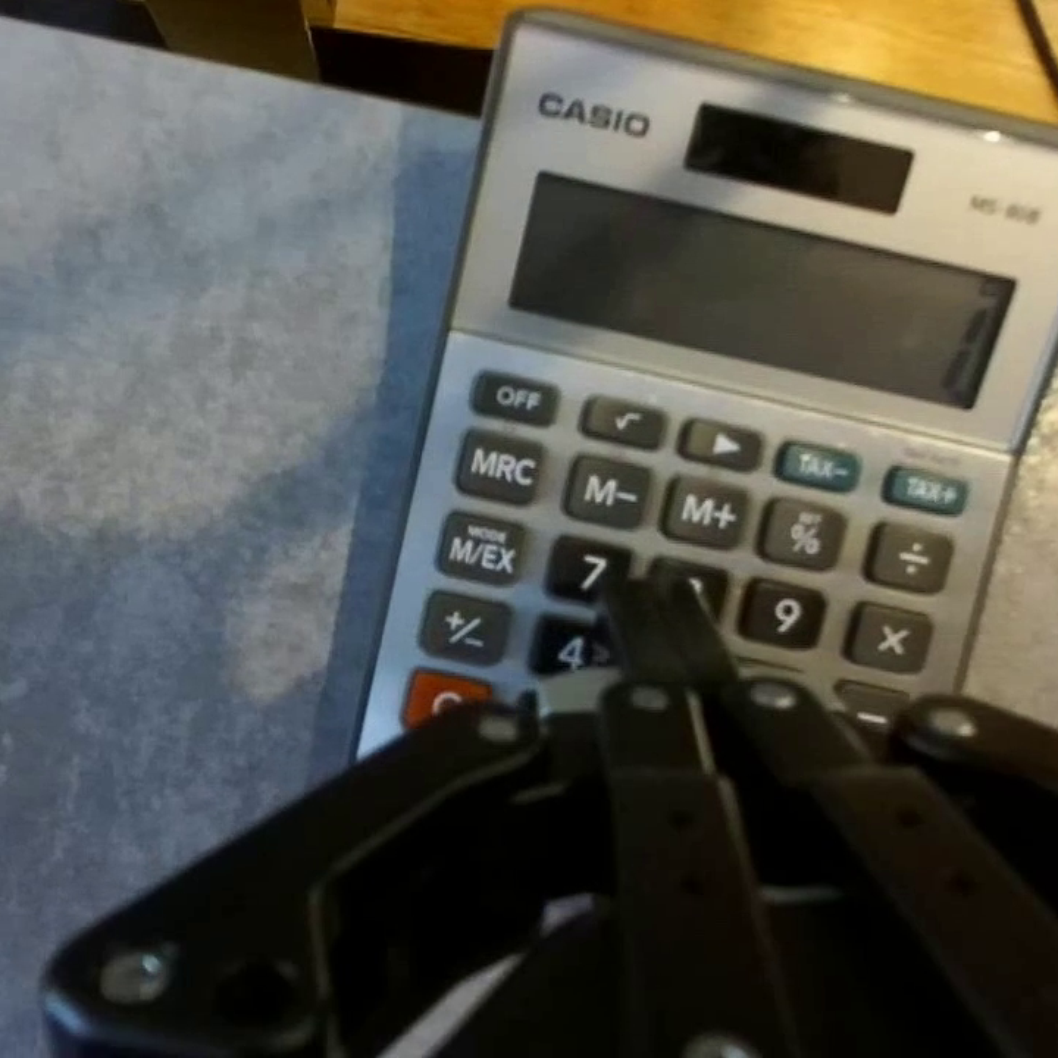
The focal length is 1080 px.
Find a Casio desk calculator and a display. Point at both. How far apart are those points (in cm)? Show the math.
Casio desk calculator: at (775, 254), depth ≈ 18.2 cm
Display: at (644, 266), depth ≈ 18.2 cm
Difference across the image ≈ 2.2 cm
Depth difference = 18.2 − 18.2 = 0.0 cm
Distance = √(difference across the image² + depth difference²) = √(2.2² + 0.0²) = 2.2 cm
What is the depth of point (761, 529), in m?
0.19
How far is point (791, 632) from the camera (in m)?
0.19
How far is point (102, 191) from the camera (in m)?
0.20
